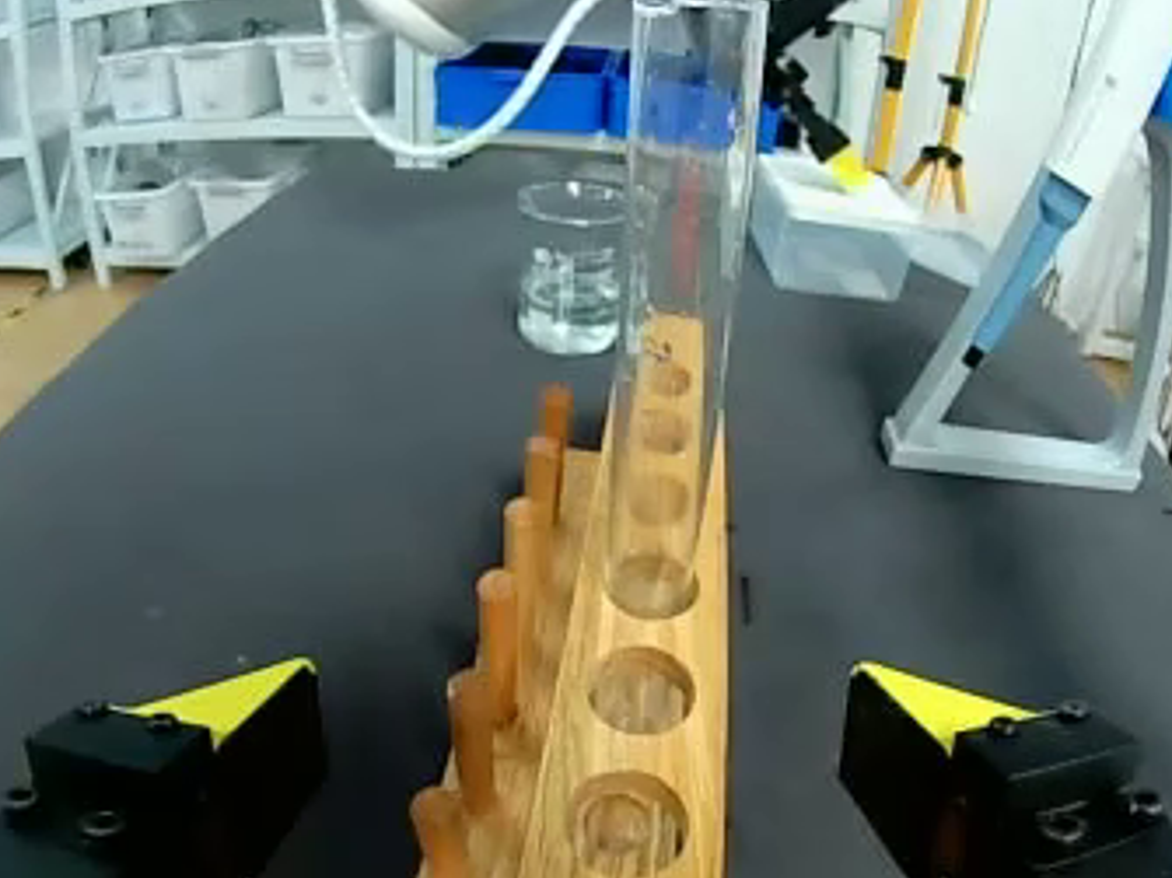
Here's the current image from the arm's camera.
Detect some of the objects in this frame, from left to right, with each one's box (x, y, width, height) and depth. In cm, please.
1. white plastic storage bin: [94, 157, 109, 102], 190.4 cm
2. white plastic storage bin: [98, 49, 80, 73], 178.3 cm
3. white plastic storage bin: [168, 38, 112, 84], 170.4 cm
4. white plastic storage bin: [269, 24, 123, 91], 167.9 cm
5. blue plastic bin: [437, 42, 179, 94], 166.6 cm
6. clear glass beaker: [518, 178, 108, 179], 38.9 cm
7. white plastic storage bin: [749, 154, 171, 147], 48.7 cm

